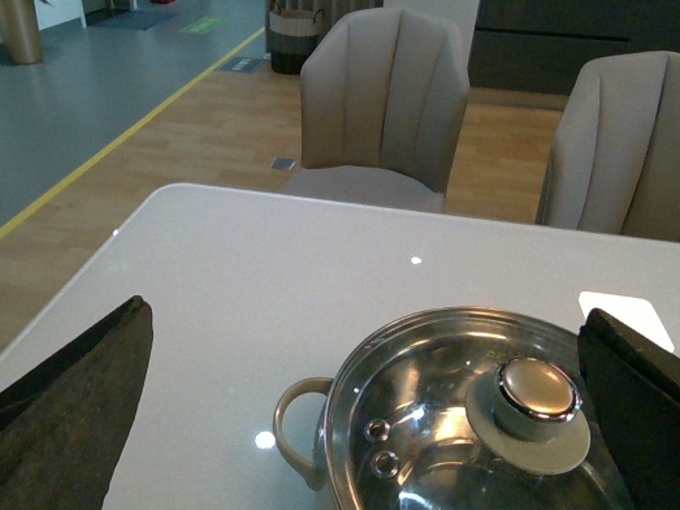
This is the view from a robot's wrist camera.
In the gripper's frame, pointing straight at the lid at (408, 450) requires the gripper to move down.
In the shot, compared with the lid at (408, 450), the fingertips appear higher.
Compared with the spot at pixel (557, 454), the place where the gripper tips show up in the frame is higher.
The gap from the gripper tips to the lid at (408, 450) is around 12.7 in.
